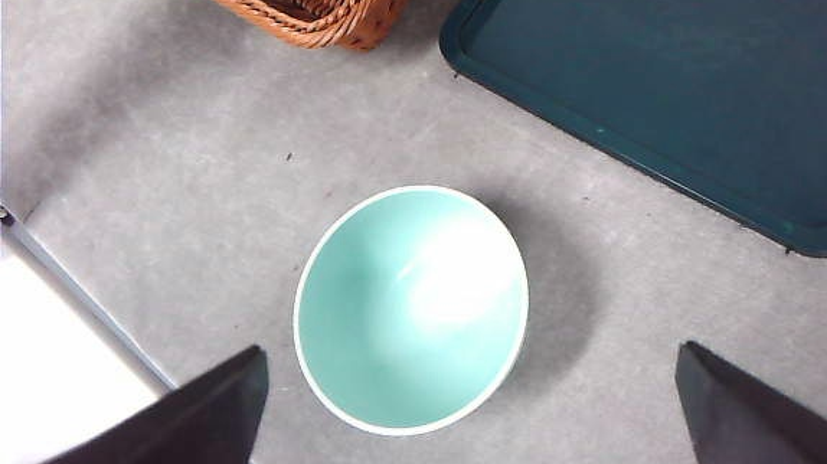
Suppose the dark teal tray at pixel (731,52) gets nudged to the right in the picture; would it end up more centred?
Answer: no
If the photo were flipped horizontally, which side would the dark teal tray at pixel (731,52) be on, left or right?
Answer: left
